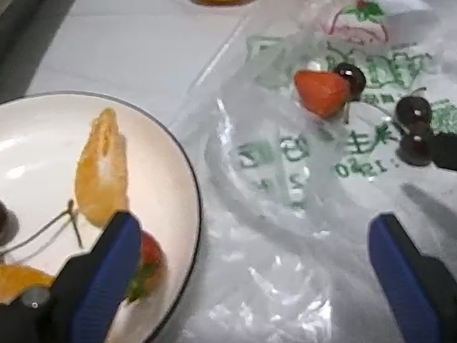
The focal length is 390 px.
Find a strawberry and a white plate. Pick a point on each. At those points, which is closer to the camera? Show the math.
Strawberry: pixel (323, 92), depth ≈ 25.0 cm
White plate: pixel (16, 153), depth ≈ 21.2 cm
Comparison: 21.2 < 25.0
Closer to the camera: white plate
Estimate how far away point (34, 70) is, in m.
0.30
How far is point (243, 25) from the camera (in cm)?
26.1
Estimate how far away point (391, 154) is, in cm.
24.7
